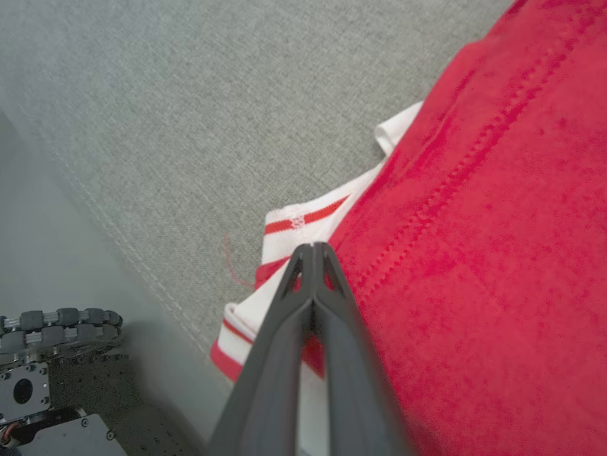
Question: distance from camera to the spot at pixel column 339, row 181? Give it in m. Roughly is fine.
Answer: Approximately 0.12 m.

Question: Find out if the spot at pixel column 157, row 183 is farther than 0.2 m from the camera
Answer: No.

Question: Say the depth of the spot at pixel column 186, row 18. Give it in m. Roughly is fine.
Answer: Approximately 0.16 m.

Question: Is the separation between the spot at pixel column 79, row 47 and the camera under 0.1 m?
Answer: No.

Question: Would you say the spot at pixel column 220, row 251 is behind the spot at pixel column 100, row 144, depth-wise, from the camera's view?
Answer: No.

Question: What's the 3D distance the spot at pixel column 220, row 33 to the spot at pixel column 339, row 181? Give it in m. Roughly is fine.
Answer: Approximately 0.10 m.

Question: the depth at the spot at pixel column 220, row 33? Give it in m. Roughly is fine.
Answer: Approximately 0.15 m.

